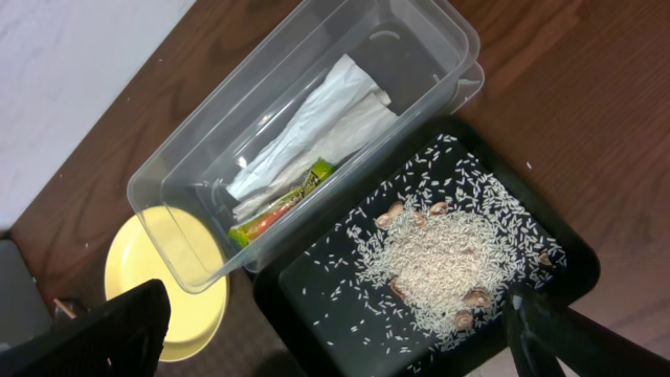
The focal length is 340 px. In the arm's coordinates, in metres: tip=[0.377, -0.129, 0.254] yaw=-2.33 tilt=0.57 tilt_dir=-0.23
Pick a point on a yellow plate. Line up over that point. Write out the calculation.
Yellow plate: pixel (136, 265)
Where the gripper would land: (413, 237)
Offset right in the image ≈ -0.356 m
Offset up in the image ≈ -0.049 m
Image right, in the arm's axes = (cos(yaw), sin(yaw)) = (cos(-2.33), sin(-2.33)) = (-0.688, -0.725)
Image up, in the arm's axes = (-sin(yaw), cos(yaw)) = (0.725, -0.688)
Move = offset right × image right + offset up × image up = -0.356 × (-0.688, -0.725) + (-0.049) × (0.725, -0.688) = (0.209, 0.292) m
New position = tip + move = (0.377, -0.129) + (0.209, 0.292) = (0.586, 0.163) m
Length of the move = √(0.209² + 0.292²) = 0.359 m
Lined up to begin with (within 0.02 m)? 0.359 ≥ 0.02, so no
